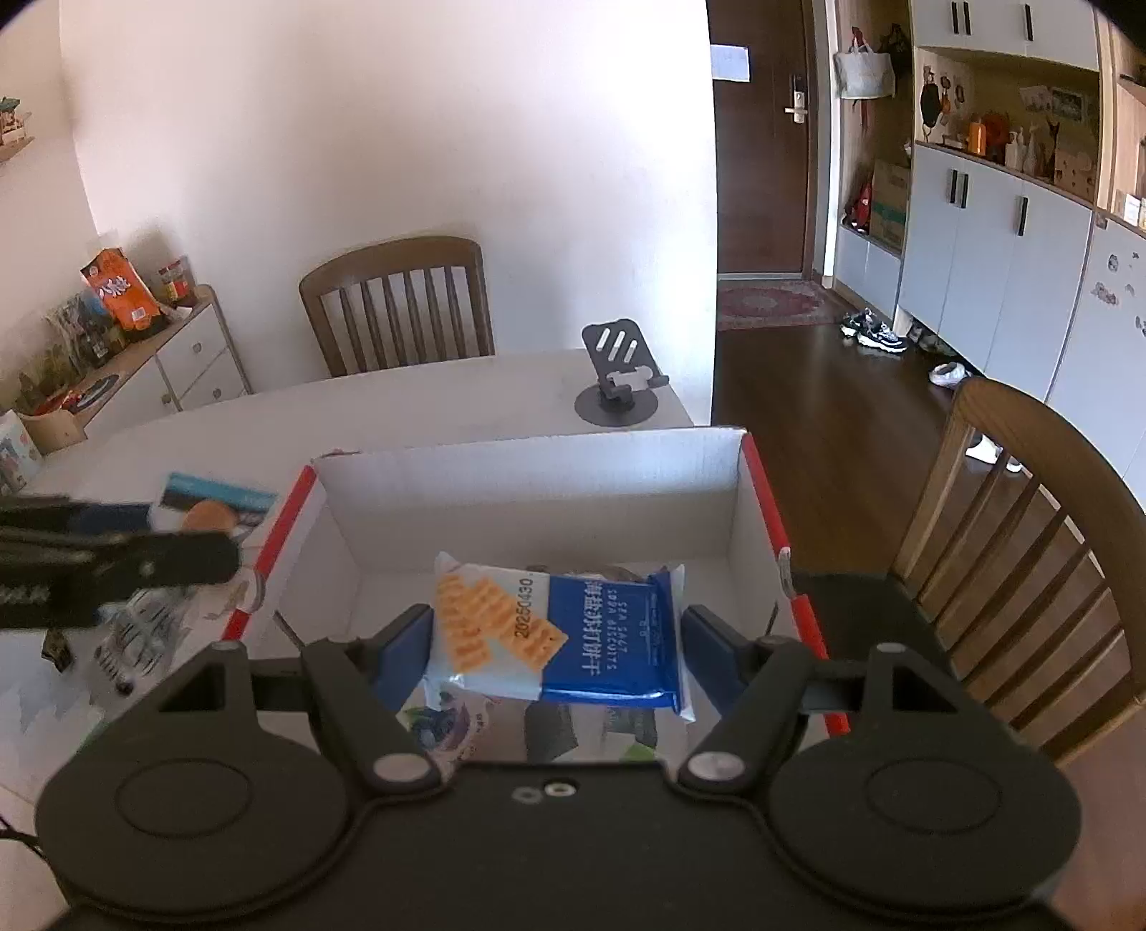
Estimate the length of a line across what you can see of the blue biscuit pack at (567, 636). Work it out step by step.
Real size ~ 6.2 cm
Endpoints: (434, 629), (678, 642)
Apparent size = sqrt((678 - 434)**2 + (642 - 629)**2) = 244 px
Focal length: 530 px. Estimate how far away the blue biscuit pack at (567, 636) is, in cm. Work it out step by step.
Depth = focal length * real size / apparent size = 530 * 6.2 / 244 = 13.5 cm
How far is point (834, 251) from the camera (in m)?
2.520
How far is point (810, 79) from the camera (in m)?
1.987
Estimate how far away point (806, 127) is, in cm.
219.6
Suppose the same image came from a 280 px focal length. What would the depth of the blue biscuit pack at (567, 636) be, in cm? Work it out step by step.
Depth = focal length * real size / apparent size = 280 * 6.2 / 244 = 7.1 cm
